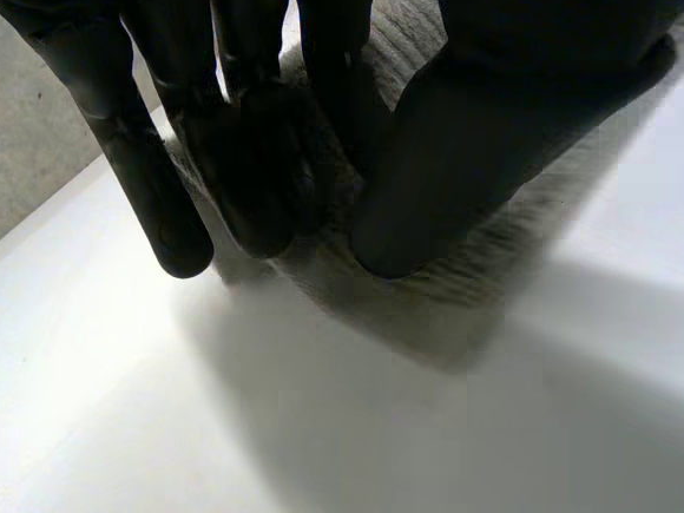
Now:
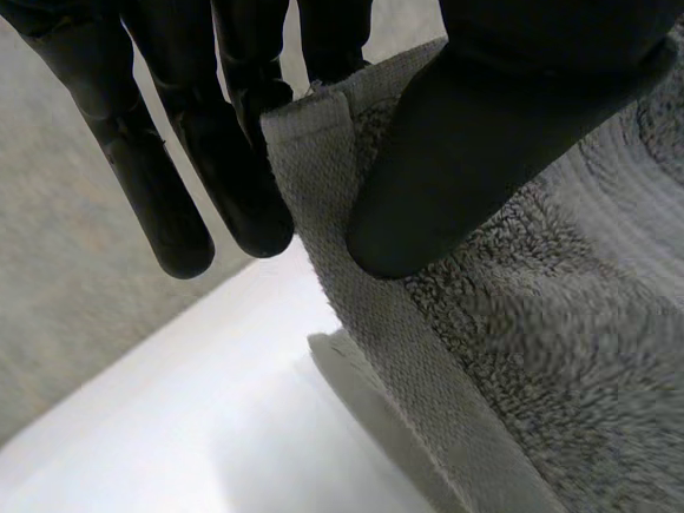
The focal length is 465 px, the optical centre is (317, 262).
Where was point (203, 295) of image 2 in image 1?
[78, 170]
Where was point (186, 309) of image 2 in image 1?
[63, 185]
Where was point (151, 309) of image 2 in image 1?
[25, 187]
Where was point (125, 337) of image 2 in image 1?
[3, 217]
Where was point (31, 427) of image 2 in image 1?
out of view
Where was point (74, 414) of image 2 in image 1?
out of view
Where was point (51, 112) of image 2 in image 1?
out of view
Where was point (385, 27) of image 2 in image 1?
out of view
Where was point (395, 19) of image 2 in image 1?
out of view
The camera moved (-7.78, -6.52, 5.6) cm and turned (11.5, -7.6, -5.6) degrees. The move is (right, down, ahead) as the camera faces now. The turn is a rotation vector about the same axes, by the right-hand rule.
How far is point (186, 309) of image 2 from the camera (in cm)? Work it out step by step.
Same point in image 1: (63, 185)
Lens distortion: small
With the camera's turn undone = (63, 185) rotated by (-11.5, 7.6, 5.6) degrees = (145, 261)
Shift in y = 261 - 309 = -48 px
Pixels from centre = 261 - 262 = -1 px
Depth = (focal length * move down - pixels from centre * move ahead) / shift = (465 * (-6.52) - (-1) * 5.6) / (-48) = (-3031.8 - (-5.6)) / (-48) = -3026.2 / (-48) = 63.0 cm
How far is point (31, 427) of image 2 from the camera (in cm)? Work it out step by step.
Same point in image 1: out of view, so can't triangulate
Depth by eye: about 55.0 cm
